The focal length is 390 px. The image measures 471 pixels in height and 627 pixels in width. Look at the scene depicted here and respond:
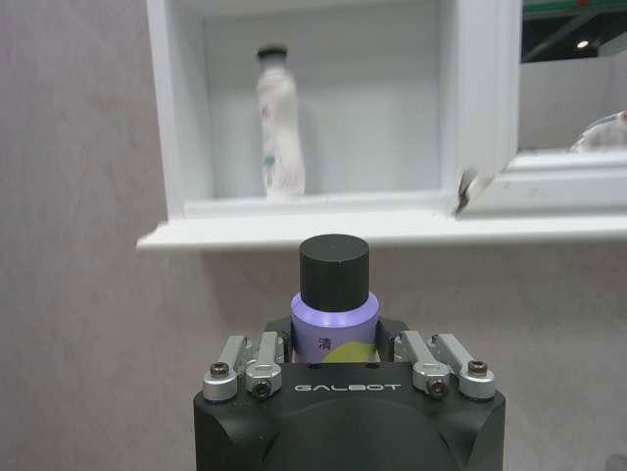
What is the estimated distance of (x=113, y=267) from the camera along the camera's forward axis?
0.497 metres

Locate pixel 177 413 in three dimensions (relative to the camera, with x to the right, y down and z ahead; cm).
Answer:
(-19.0, 23.7, 52.1)

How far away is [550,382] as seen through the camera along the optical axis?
0.457 metres

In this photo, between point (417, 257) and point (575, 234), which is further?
point (417, 257)

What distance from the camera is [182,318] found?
0.497 m

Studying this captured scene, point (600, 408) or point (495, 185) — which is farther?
point (600, 408)

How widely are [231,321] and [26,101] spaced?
37.7 centimetres

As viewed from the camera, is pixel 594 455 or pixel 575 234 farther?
pixel 594 455

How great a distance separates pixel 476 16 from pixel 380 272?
0.894ft

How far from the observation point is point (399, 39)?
420mm

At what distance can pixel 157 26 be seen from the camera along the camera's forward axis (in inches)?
13.84

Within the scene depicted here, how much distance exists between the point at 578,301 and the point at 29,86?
0.710 m

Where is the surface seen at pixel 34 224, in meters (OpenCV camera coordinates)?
(-0.372, -0.021, 0.500)

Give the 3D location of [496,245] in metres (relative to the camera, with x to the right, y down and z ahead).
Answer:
(0.207, 0.006, 0.439)

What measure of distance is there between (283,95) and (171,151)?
0.123 meters

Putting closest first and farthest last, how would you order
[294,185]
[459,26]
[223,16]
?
[459,26]
[294,185]
[223,16]

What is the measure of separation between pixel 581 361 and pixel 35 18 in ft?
2.527

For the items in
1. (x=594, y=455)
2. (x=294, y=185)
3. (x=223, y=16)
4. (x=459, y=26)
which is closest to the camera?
(x=459, y=26)

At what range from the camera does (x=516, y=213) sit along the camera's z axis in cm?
32.5

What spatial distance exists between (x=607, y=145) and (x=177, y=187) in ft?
1.299

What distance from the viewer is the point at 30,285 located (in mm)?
515

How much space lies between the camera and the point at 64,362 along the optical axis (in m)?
0.528

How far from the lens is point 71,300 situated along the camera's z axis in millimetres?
512
